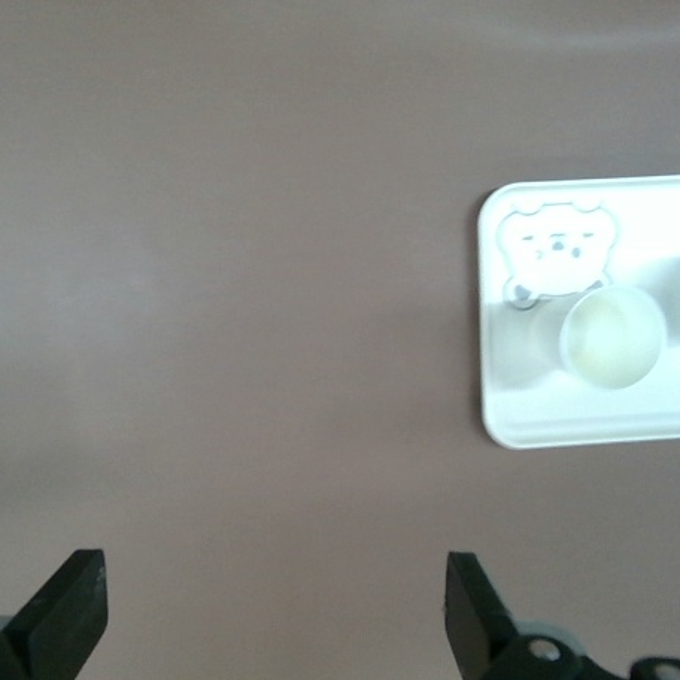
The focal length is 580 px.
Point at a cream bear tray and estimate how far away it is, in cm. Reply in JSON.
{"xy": [561, 242], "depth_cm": 48.3}
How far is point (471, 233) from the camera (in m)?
0.483
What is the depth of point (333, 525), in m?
0.507
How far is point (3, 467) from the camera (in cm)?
49.6
